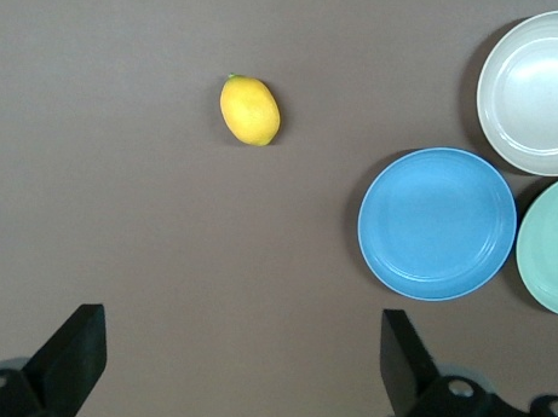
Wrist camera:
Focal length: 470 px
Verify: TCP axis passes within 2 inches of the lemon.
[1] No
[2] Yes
[1] No
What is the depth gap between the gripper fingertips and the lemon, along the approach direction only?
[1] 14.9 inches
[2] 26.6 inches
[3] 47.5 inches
[1] 14.9 inches
